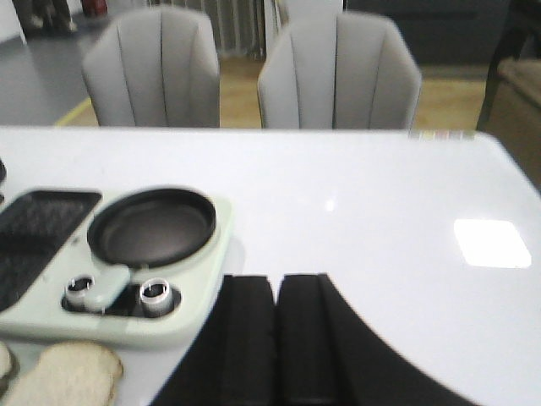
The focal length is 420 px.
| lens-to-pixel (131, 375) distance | 0.46 m |
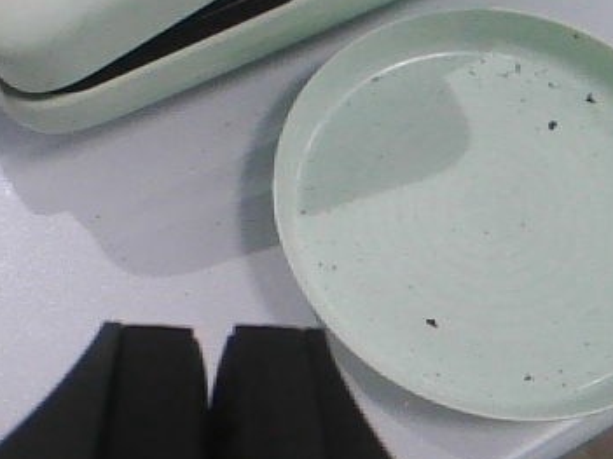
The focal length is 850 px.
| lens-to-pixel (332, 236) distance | 0.37 m |
